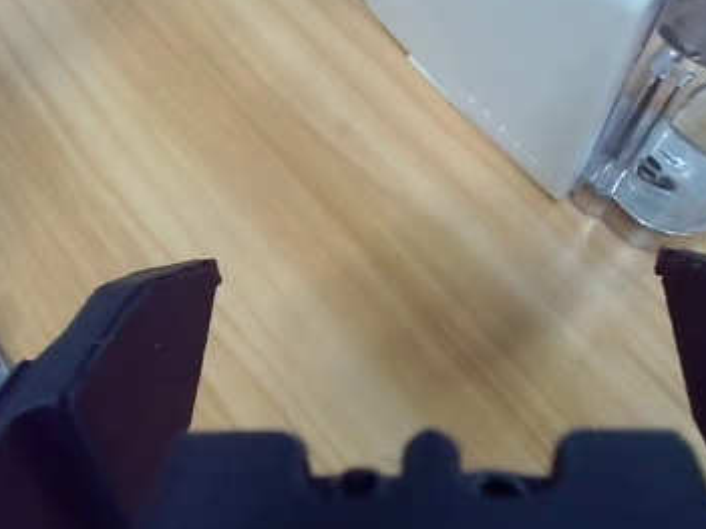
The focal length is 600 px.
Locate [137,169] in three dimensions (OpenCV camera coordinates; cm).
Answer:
(-11.8, -5.2, 35.4)

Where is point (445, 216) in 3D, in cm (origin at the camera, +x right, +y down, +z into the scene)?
(5.0, -2.6, 32.0)

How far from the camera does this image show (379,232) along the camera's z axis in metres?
0.322

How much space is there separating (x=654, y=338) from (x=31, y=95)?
37.6cm

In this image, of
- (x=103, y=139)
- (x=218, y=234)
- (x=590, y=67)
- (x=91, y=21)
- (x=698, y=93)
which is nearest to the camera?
(x=698, y=93)

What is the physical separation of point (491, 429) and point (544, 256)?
94mm

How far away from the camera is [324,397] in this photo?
0.299 metres

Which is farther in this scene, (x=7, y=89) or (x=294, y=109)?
(x=7, y=89)

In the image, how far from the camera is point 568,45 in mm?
220

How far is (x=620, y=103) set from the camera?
0.225 meters

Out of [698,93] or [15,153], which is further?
[15,153]

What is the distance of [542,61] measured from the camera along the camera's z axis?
241 mm

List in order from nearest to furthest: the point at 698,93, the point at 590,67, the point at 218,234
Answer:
the point at 698,93 → the point at 590,67 → the point at 218,234

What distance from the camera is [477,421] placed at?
284 millimetres

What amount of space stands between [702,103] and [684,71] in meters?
0.014

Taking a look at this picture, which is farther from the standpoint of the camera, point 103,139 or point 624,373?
point 103,139

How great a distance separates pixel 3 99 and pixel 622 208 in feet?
1.167

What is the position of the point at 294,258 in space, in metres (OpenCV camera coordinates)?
(-0.030, -0.003, 0.324)

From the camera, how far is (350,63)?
357mm

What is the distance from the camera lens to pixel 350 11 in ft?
1.210

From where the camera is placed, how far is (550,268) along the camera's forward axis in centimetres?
30.2

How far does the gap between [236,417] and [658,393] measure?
20.9 centimetres

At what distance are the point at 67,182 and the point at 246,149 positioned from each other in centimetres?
10.0
